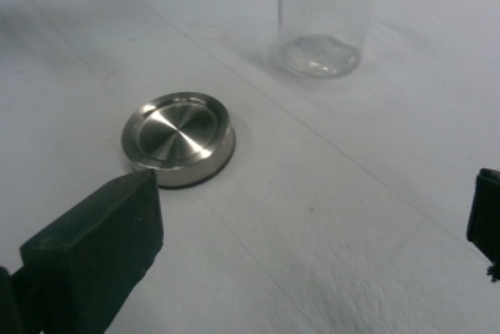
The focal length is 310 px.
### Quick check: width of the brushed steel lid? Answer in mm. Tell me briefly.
I'd put it at 66mm.

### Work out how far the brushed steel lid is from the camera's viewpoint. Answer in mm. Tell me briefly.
205mm, roughly.

